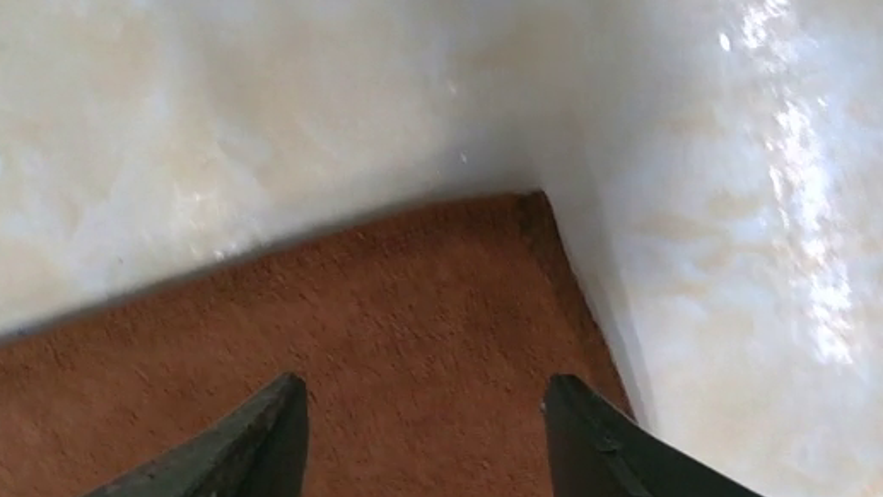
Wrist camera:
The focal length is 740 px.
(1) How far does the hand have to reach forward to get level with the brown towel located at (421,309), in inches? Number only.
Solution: 1.3
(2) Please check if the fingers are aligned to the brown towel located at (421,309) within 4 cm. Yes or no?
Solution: Yes
